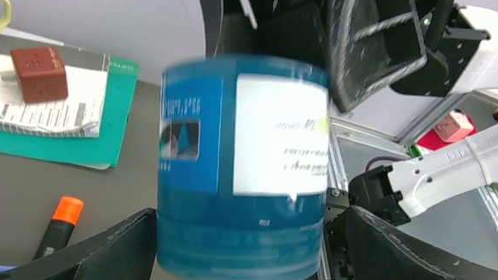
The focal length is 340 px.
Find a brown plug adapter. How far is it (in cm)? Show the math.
Pixel: (40, 67)
Opposite edges: (36, 47), (43, 101)
Size in pixels = sqrt((43 - 36)^2 + (101 - 47)^2) = 54 px
Actual size ≈ 7.3 cm
Depth = focal length * actual size / size in pixels = 340 * 7.3 / 54 = 46.0 cm
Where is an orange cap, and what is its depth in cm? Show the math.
Pixel: (70, 206)
Opposite edges: (64, 220), (73, 197)
Size in pixels = sqrt((73 - 64)^2 + (220 - 197)^2) = 25 px
Actual size ≈ 3.0 cm
Depth = focal length * actual size / size in pixels = 340 * 3.0 / 25 = 40.8 cm
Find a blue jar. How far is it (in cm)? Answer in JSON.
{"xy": [242, 162], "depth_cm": 9.9}
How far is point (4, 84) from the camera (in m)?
0.472
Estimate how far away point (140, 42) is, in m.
0.606
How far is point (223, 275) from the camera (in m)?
0.099
